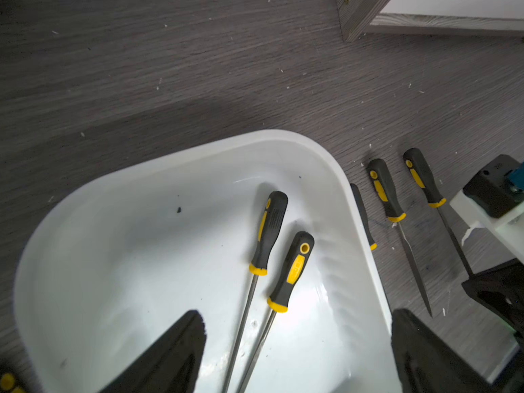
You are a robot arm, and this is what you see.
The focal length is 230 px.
Q: How far is the fingertip position from the outer file at pixel x=291, y=272? I need it in inches.
A: 3.2 in
Q: If the jaws kept going straight ahead, would they pass within 0.44 in of the inner file at pixel x=267, y=233?
A: No
Q: How far laterally do the gripper fingers have to travel to be aligned with the shallow white plastic storage box at pixel x=271, y=135? I need it in inches.
A: 0.5 in to the left
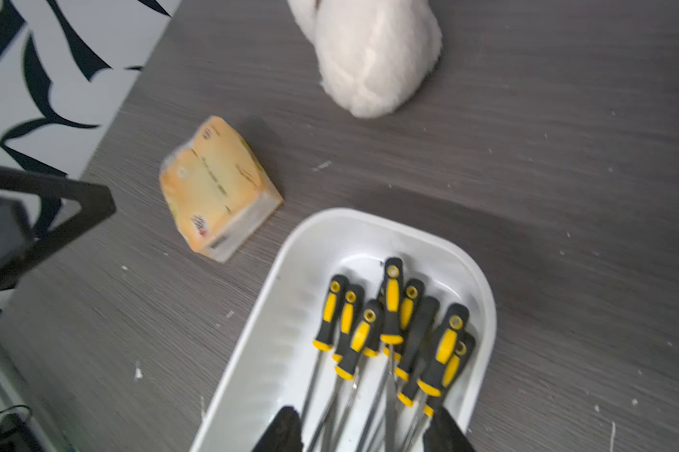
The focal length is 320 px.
Q: How far is the fingertip position from the yellow tissue pack? I need it in inches.
A: 11.7 in
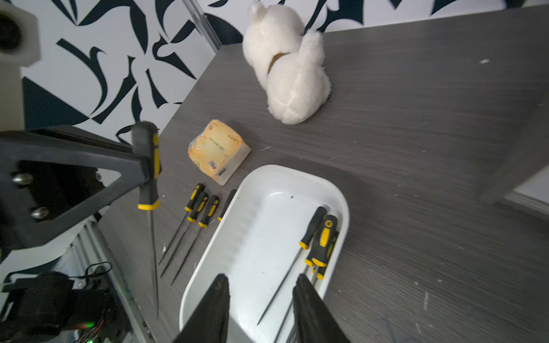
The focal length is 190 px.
Q: How far is the fingertip position from the yellow tissue packet? I need it in inches.
A: 13.2 in
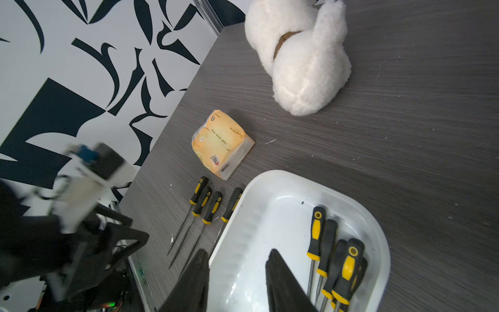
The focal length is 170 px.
Q: How far is the fingertip position from the storage box at pixel x=270, y=216? I need it in inches.
A: 7.1 in
